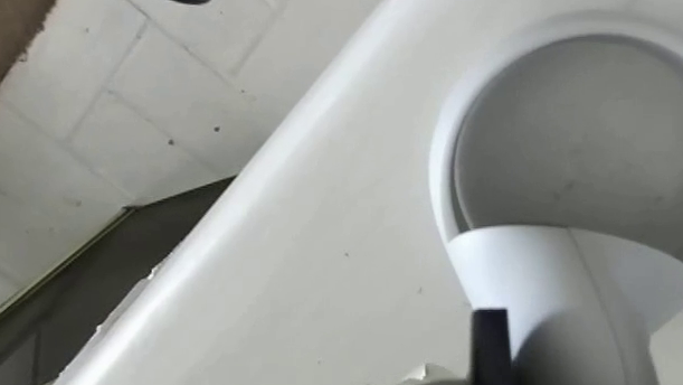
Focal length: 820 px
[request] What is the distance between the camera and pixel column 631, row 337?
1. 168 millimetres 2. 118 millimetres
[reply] 1
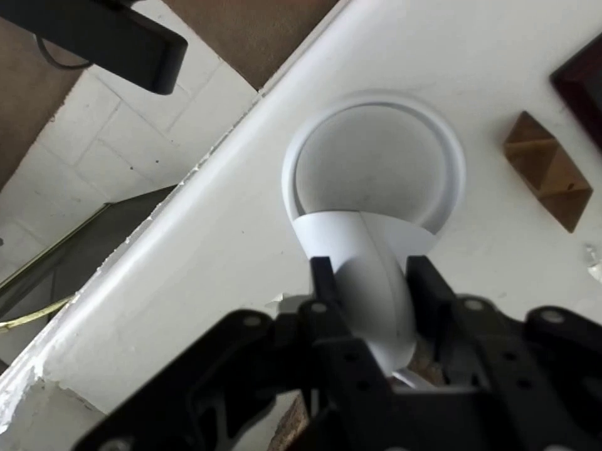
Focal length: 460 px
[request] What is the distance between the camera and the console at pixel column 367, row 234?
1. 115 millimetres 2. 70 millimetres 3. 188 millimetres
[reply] 3
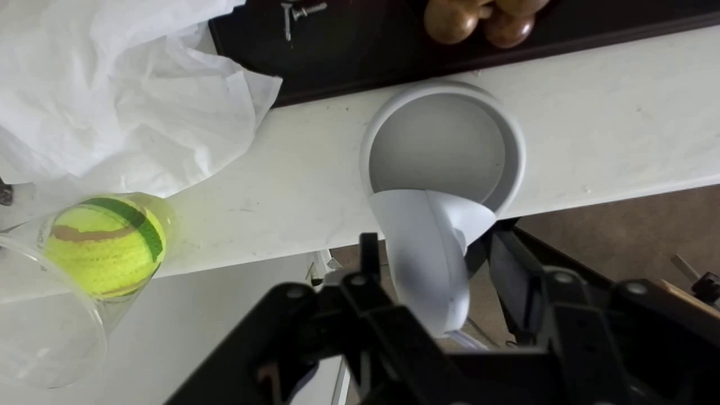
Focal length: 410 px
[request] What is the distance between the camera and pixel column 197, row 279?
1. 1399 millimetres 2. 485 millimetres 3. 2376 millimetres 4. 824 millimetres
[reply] 4
